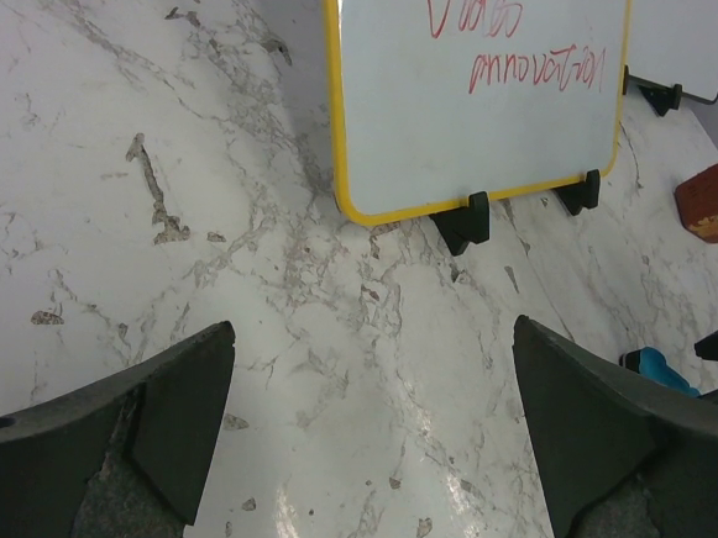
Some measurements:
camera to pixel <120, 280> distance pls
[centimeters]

21.5 centimeters

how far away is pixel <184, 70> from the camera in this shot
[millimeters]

280 millimeters

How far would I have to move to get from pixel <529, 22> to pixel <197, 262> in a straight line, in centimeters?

25.9 centimeters

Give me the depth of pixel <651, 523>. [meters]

0.073 meters

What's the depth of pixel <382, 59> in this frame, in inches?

9.7 inches

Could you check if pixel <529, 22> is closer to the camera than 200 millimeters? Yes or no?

No

